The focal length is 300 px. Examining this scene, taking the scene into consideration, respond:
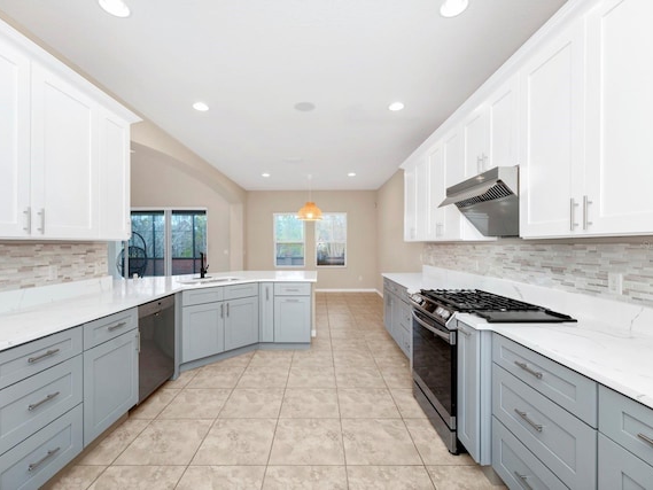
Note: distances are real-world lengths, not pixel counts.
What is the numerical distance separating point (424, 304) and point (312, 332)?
216 cm

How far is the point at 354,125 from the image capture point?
11.8 ft

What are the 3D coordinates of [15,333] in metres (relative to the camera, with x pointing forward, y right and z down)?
(1.41, -1.48, 0.42)

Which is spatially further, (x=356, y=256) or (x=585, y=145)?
(x=356, y=256)

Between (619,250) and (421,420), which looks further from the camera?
(421,420)

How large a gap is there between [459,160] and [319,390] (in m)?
2.36

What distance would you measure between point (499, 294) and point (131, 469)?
287 centimetres

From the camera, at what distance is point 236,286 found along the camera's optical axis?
3437 millimetres

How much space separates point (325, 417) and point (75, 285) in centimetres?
223

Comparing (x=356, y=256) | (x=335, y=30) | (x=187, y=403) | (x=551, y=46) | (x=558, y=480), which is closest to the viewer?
(x=558, y=480)

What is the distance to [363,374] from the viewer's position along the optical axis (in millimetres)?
3069

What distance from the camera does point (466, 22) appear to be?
190 centimetres

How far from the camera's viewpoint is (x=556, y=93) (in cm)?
155

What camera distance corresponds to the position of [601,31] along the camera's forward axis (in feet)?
4.26

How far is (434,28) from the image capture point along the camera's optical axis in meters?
1.95

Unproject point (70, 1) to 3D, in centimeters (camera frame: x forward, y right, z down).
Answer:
(172, -148, -141)

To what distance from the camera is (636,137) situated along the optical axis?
1.16 m

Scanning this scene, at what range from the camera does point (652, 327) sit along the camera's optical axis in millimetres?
1443

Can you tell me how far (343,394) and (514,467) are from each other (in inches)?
56.5

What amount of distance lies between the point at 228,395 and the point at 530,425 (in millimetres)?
2216

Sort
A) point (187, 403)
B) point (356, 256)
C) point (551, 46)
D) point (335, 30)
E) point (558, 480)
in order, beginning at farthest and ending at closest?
point (356, 256), point (187, 403), point (335, 30), point (551, 46), point (558, 480)

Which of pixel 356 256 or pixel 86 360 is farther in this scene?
pixel 356 256

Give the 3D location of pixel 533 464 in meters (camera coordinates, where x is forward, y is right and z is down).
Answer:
(1.36, 0.91, 0.97)
